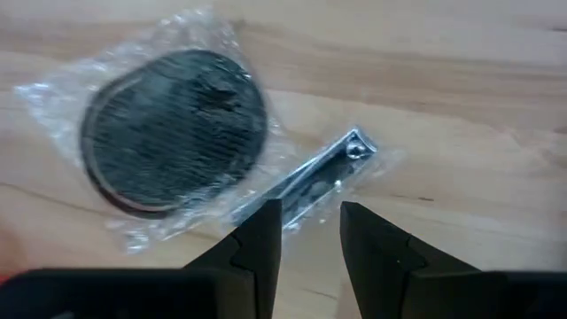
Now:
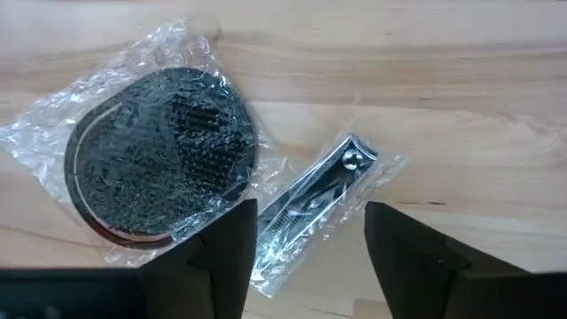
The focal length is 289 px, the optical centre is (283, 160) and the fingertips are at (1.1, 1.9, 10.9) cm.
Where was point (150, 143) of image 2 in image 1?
[167, 117]
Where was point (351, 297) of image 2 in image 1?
[338, 279]
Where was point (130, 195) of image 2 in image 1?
[142, 164]
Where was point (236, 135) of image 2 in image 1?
[249, 117]
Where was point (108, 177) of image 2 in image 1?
[122, 145]
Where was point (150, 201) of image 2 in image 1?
[160, 172]
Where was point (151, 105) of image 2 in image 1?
[171, 81]
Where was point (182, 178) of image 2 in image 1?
[194, 153]
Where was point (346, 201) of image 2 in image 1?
[343, 189]
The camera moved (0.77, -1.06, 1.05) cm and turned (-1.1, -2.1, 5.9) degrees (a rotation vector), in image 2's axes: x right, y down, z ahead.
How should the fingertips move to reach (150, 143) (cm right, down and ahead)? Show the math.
Same point in image 1: (167, 117)
Lens distortion: small
Corrected for the turn = (167, 117) rotated by (1.1, 2.1, -5.9) degrees = (175, 123)
Shift in x = 175 - 150 = 25 px
Pixels from centre = 175 - 283 = -108 px
Depth = (focal length * move right - pixels from centre * move ahead) / shift = (289 * 0.77 - (-108) * 1.05) / 25 = (222.53 - (-113.4)) / 25 = 335.93 / 25 = 13.4 cm
Right of the camera = (x - centre x) * depth / focal length = (150 - 283) * 13.4 / 289 = -6.2 cm
Down from the camera = (y - centre y) * depth / focal length = (143 - 160) * 13.4 / 289 = -0.8 cm
Offset = (right, down, depth) - fingertips = (-6.2, -0.8, 13.4) - (1.1, 1.9, 10.9) = (-7.3, -2.7, 2.5) cm
Between the fingers? no
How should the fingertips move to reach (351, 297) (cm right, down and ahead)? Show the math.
Same point in image 1: (338, 279)
Lens distortion: small
Corrected for the turn = (338, 279) rotated by (1.1, 2.1, -5.9) degrees = (360, 267)
Shift in y = 267 - 297 = -30 px
Pixels from centre = 267 - 160 = 107 px
Depth = (focal length * move down - pixels from centre * move ahead) / shift = (289 * (-1.06) - 107 * 1.05) / (-30) = (-306.34 - 112.35) / (-30) = -418.69 / (-30) = 14.0 cm
Right of the camera = (x - centre x) * depth / focal length = (351 - 283) * 14.0 / 289 = 3.3 cm
Down from the camera = (y - centre y) * depth / focal length = (297 - 160) * 14.0 / 289 = 6.6 cm
Offset = (right, down, depth) - fingertips = (3.3, 6.6, 14.0) - (1.1, 1.9, 10.9) = (2.2, 4.7, 3.1) cm
Between the fingers? no
